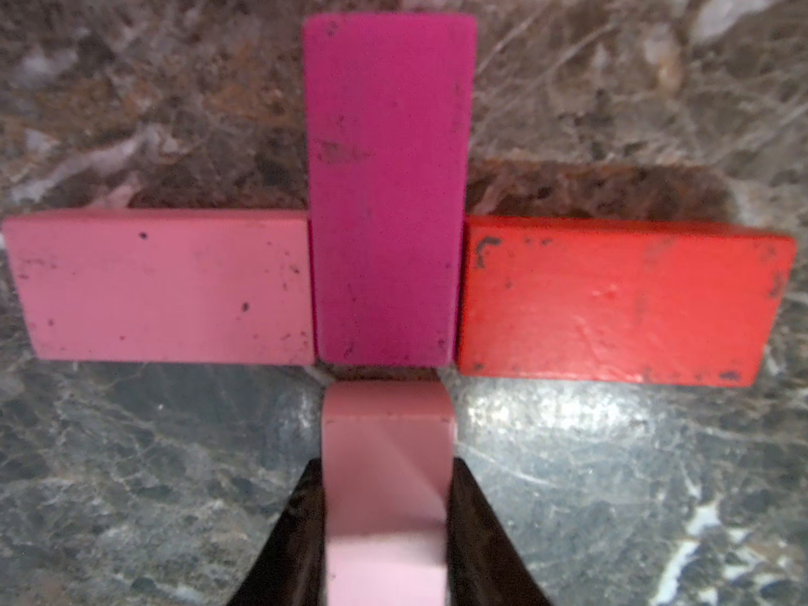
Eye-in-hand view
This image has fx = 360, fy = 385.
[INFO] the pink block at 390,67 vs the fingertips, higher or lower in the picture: higher
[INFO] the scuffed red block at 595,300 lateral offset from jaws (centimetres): right 4
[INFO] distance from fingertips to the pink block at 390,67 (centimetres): 9
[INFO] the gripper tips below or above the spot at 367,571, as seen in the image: above
